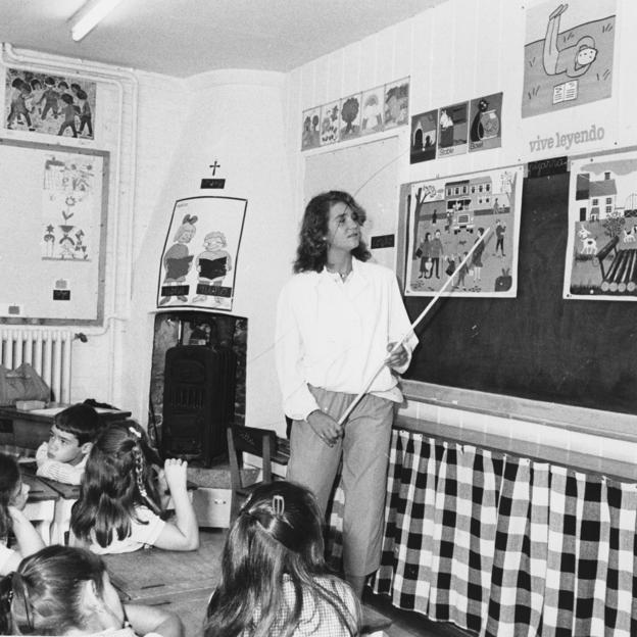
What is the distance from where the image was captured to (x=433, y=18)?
3875 millimetres

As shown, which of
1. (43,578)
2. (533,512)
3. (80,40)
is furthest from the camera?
(80,40)

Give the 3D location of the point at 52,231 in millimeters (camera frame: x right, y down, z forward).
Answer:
(-1648, -541, 5258)

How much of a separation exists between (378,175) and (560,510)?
1.97m

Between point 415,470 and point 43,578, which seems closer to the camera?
point 43,578

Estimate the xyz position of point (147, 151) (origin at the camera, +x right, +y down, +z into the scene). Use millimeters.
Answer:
(-1119, -1092, 5551)

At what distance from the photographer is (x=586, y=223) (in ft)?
10.1

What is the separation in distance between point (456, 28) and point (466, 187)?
727 millimetres

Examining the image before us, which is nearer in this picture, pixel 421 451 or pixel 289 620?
pixel 289 620

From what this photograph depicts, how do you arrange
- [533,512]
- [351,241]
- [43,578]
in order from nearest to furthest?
[43,578], [533,512], [351,241]

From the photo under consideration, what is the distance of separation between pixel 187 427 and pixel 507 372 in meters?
2.14

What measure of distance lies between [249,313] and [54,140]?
65.6 inches

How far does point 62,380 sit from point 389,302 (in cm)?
261

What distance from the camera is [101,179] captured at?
213 inches

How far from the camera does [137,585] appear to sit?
198 centimetres

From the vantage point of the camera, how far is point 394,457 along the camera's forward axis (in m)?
3.63

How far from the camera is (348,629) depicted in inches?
68.6

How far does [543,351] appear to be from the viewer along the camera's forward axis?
3.23 m

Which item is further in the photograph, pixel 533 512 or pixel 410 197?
pixel 410 197

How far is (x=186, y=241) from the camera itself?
16.6 feet

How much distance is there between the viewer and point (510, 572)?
299 cm

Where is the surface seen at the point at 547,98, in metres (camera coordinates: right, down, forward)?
(0.88, -0.84, 3.24)

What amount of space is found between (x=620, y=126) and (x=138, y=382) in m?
3.43
